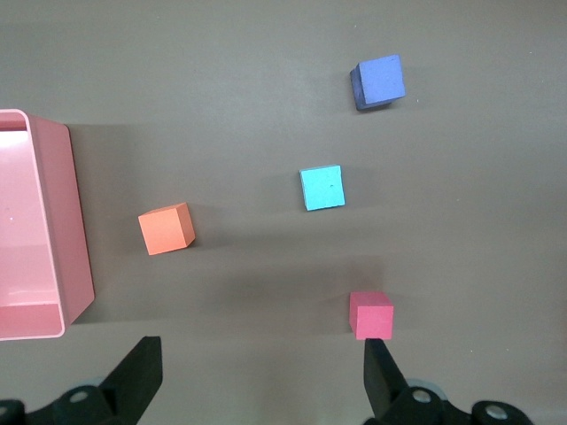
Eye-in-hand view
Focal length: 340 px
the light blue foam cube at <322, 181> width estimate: 2.3 inches
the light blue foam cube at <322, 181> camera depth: 20.0 inches
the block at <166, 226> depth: 20.3 inches
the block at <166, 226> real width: 3.0 inches
